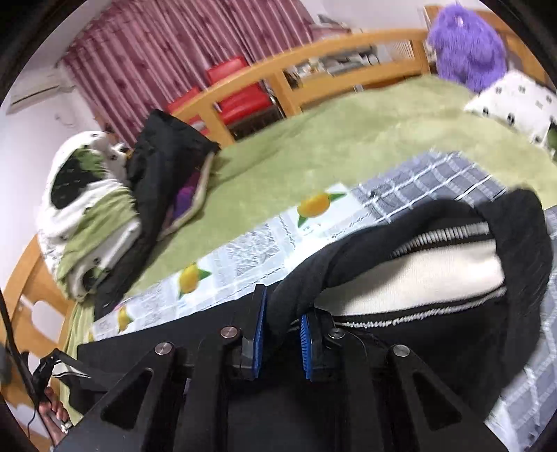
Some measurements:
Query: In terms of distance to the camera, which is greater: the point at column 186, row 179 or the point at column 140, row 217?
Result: point at column 186, row 179
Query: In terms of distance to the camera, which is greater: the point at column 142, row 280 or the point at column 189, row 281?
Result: point at column 142, row 280
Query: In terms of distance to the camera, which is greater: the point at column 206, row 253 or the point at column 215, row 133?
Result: point at column 215, row 133
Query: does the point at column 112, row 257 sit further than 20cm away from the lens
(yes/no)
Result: Yes.
